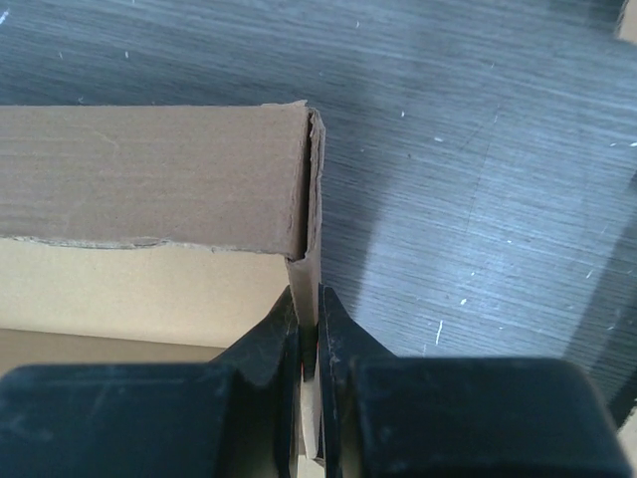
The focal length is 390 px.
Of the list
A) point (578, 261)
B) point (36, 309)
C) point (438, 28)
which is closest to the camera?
point (438, 28)

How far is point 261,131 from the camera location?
103 millimetres

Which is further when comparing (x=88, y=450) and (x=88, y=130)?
(x=88, y=130)

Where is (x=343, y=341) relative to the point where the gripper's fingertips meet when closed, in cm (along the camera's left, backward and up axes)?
(-0.9, 6.0, -0.4)

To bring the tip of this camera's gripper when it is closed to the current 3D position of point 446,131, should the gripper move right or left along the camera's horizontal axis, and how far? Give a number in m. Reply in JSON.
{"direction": "right", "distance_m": 0.067}

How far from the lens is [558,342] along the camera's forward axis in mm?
216

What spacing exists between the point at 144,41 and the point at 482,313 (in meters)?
0.24

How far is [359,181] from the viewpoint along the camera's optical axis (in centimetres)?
20.9

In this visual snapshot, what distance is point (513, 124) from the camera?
0.598 feet

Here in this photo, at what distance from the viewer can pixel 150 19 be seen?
20.2 centimetres

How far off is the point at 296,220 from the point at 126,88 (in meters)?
0.18

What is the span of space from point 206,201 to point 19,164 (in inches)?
2.12

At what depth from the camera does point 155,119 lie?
0.11 meters

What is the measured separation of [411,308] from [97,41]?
232 mm

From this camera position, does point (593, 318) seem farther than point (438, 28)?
Yes

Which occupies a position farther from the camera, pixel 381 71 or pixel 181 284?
pixel 181 284

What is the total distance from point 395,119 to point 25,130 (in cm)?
15.1

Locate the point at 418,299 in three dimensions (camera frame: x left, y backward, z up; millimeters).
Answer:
(-61, -226, -32)

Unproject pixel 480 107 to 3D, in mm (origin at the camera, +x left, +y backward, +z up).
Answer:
(-79, -182, 64)

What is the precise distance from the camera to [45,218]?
0.10 m

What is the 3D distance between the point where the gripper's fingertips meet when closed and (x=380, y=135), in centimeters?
9.4

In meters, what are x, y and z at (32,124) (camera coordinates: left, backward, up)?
(0.078, -0.107, 0.033)

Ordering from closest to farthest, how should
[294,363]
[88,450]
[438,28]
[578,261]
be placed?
[88,450] → [294,363] → [438,28] → [578,261]

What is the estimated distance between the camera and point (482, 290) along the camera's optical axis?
0.21m

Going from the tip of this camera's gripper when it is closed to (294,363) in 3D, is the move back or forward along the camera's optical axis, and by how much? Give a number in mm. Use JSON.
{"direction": "back", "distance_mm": 55}

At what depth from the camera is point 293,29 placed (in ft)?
0.62

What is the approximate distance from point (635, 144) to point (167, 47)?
23.2 cm
